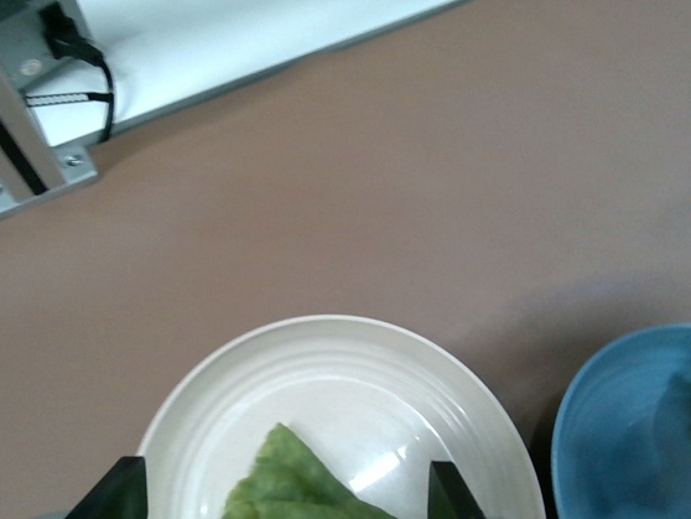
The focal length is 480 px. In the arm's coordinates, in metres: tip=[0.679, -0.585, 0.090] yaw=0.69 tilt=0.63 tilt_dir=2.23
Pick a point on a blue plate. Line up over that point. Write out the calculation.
Blue plate: pixel (632, 445)
Spot straight below the gripper: (293, 511)
Gap right in the image ~ 0.182 m
Gap up in the image ~ 0.033 m
Image right, in the arm's axes = (cos(yaw), sin(yaw)) = (cos(0.69), sin(0.69)) = (0.771, 0.637)
Image up, in the arm's axes = (-sin(yaw), cos(yaw)) = (-0.637, 0.771)
Move = gap right * image right + gap up * image up = 0.182 * (0.771, 0.637) + 0.033 * (-0.637, 0.771) = (0.119, 0.141) m
New position = tip + move = (0.679, -0.585) + (0.119, 0.141) = (0.798, -0.444) m
Length of the move = sqrt(0.119**2 + 0.141**2) = 0.185 m
Lined up already (within 0.02 m)? 0.185 >= 0.02, so no
